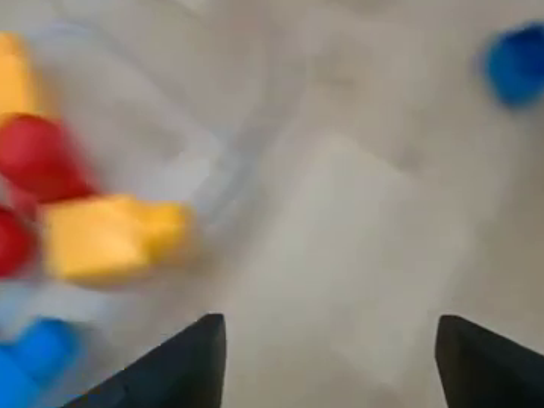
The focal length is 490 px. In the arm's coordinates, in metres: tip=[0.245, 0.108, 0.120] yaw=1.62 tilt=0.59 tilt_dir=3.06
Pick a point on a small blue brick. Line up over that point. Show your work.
Small blue brick: pixel (44, 348)
Spot straight below the gripper: (285, 361)
Offset right in the picture ≈ -0.101 m
Offset up in the picture ≈ 0.004 m
Picture right, in the arm's axes = (cos(yaw), sin(yaw)) = (cos(1.62), sin(1.62)) = (-0.049, 0.999)
Picture up, in the arm's axes = (-sin(yaw), cos(yaw)) = (-0.999, -0.049)
Move = offset right × picture right + offset up × picture up = -0.101 × (-0.049, 0.999) + 0.004 × (-0.999, -0.049) = (0.001, -0.101) m
New position = tip + move = (0.245, 0.108) + (0.001, -0.101) = (0.246, 0.007) m
Length of the move = √(0.001² + (-0.101)²) = 0.101 m
Lined up to begin with (within 0.02 m)? 0.101 ≥ 0.02, so no
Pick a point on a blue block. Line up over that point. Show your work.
Blue block: pixel (529, 59)
Spot straight below the gripper: (285, 361)
Offset right in the picture ≈ 0.120 m
Offset up in the picture ≈ 0.148 m
Picture right, in the arm's axes = (cos(yaw), sin(yaw)) = (cos(1.62), sin(1.62)) = (-0.049, 0.999)
Picture up, in the arm's axes = (-sin(yaw), cos(yaw)) = (-0.999, -0.049)
Move = offset right × picture right + offset up × picture up = 0.120 × (-0.049, 0.999) + 0.148 × (-0.999, -0.049) = (-0.154, 0.113) m
New position = tip + move = (0.245, 0.108) + (-0.154, 0.113) = (0.091, 0.221) m
Length of the move = √((-0.154)² + 0.113²) = 0.191 m
Lined up to begin with (within 0.02 m)? 0.191 ≥ 0.02, so no
